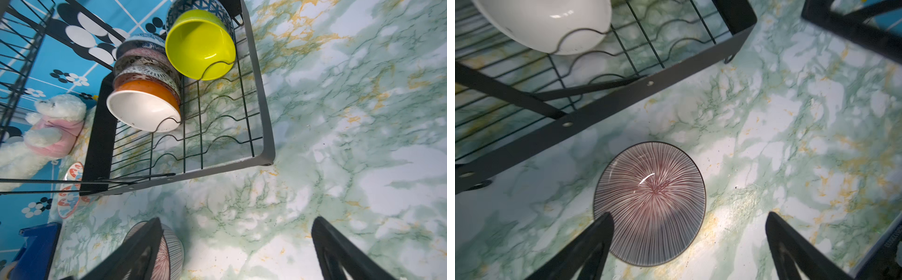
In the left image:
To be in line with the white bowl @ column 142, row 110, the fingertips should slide 19 cm to the left.
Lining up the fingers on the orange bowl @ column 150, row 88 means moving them 13 cm to the left and 4 cm up.
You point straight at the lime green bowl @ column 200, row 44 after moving 6 cm to the left and 10 cm up.
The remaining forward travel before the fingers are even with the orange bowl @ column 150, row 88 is 19 cm.
